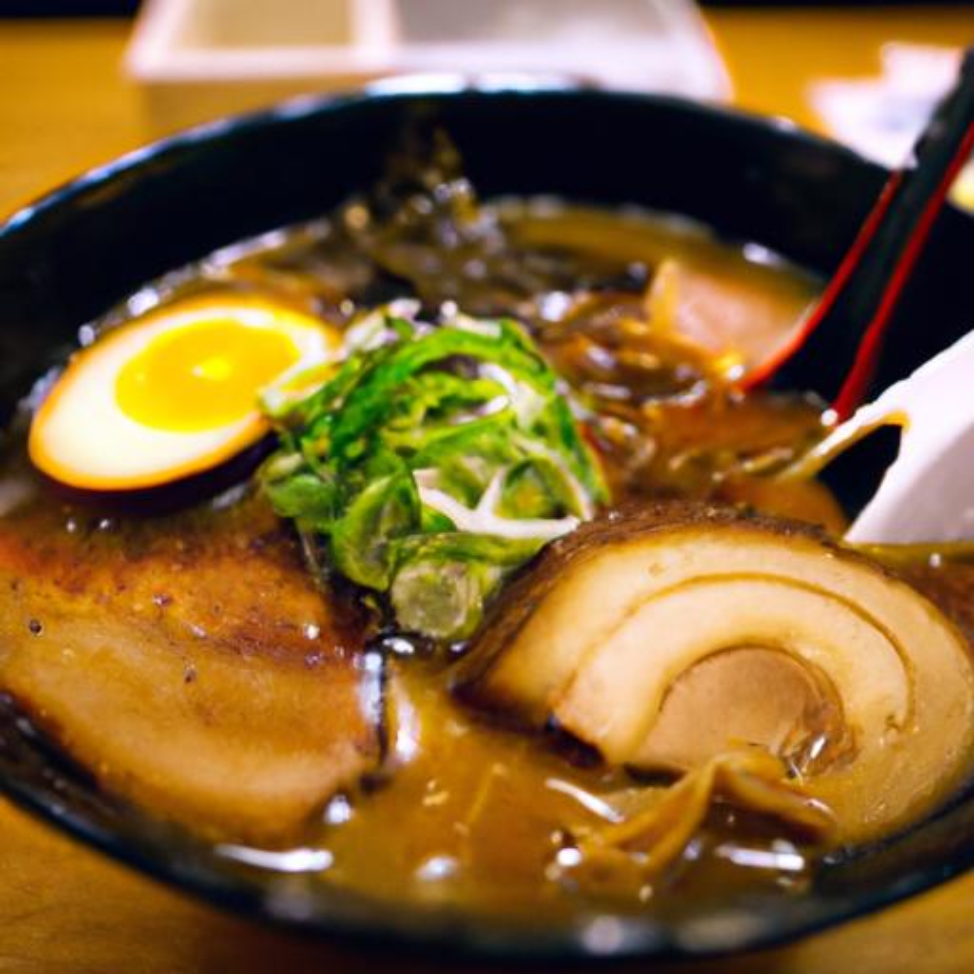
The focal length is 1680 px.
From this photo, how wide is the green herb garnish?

approx. 53 mm

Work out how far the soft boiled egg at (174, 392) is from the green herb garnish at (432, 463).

approx. 52 mm

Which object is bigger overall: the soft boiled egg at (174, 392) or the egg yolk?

the soft boiled egg

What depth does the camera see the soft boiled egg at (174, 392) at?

approx. 285 mm

